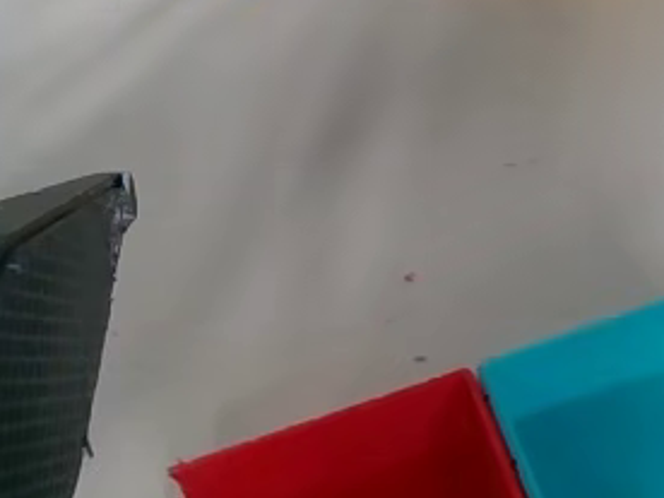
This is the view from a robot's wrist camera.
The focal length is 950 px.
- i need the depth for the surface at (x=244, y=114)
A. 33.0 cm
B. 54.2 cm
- A
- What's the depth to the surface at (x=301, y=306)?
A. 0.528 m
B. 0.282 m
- B
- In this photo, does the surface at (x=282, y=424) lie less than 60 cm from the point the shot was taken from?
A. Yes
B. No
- A
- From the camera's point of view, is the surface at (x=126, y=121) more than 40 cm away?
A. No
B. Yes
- A
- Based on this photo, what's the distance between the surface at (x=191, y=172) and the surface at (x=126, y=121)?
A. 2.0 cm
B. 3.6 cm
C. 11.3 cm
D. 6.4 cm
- B
